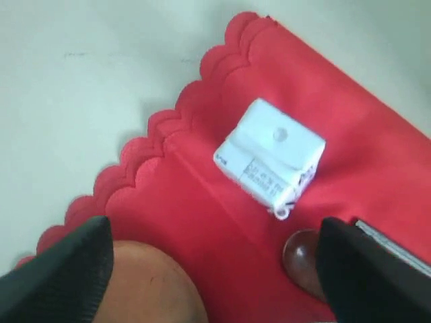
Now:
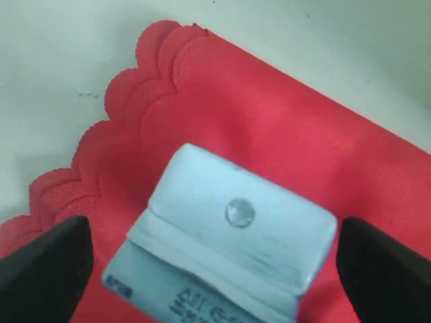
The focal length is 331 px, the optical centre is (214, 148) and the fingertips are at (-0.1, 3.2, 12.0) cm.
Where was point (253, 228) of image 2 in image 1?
[285, 142]
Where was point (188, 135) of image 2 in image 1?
[254, 96]
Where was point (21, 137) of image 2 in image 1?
[142, 86]
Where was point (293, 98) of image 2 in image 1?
[329, 77]
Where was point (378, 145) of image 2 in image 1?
[382, 117]
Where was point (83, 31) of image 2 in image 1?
[188, 14]
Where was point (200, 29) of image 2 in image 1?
[271, 21]
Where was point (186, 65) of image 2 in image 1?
[258, 47]
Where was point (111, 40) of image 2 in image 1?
[207, 22]
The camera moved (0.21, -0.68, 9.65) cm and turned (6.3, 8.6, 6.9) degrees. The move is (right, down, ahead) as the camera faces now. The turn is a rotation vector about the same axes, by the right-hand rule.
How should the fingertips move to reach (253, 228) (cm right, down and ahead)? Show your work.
In image 1: (285, 142)
Lens distortion: small
Without the rotation = (285, 142) rotated by (-6.3, -8.6, -6.9) degrees = (235, 173)
Shift in y = 173 - 228 = -55 px
Pixels from centre = 173 - 148 = 25 px
Depth = (focal length * move down - pixels from centre * move ahead) / shift = (331 * (-0.68) - 25 * 9.65) / (-55) = (-225.08 - 241.25) / (-55) = -466.33 / (-55) = 8.5 cm
Right of the camera = (x - centre x) * depth / focal length = (253 - 214) * 8.5 / 331 = 1.0 cm
Down from the camera = (y - centre y) * depth / focal length = (228 - 148) * 8.5 / 331 = 2.1 cm
Offset = (right, down, depth) - fingertips = (1.0, 2.1, 8.5) - (-0.1, 3.2, 12.0) = (1.1, -1.1, -3.5) cm
Would closing now pinch that exact spot? no
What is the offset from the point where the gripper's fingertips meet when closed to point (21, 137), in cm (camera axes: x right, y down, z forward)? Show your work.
In image 1: (142, 86)
Lens distortion: small
Without the rotation = (142, 86) rotated by (-6.3, -8.6, -6.9) degrees = (84, 133)
Shift in x = 84 - 21 = 63 px
Pixels from centre = 84 - 214 = -130 px
Depth = (focal length * move right - pixels from centre * move ahead) / shift = (331 * 0.21 - (-130) * 9.65) / 63 = (69.51 - (-1254.5)) / 63 = 1324.01 / 63 = 21.0 cm
Right of the camera: about -12.0 cm
Down from the camera: about -0.7 cm
Offset = (right, down, depth) - fingertips = (-12.0, -0.7, 21.0) - (-0.1, 3.2, 12.0) = (-11.9, -3.9, 9.0) cm
Would closing now pinch that exact spot? no
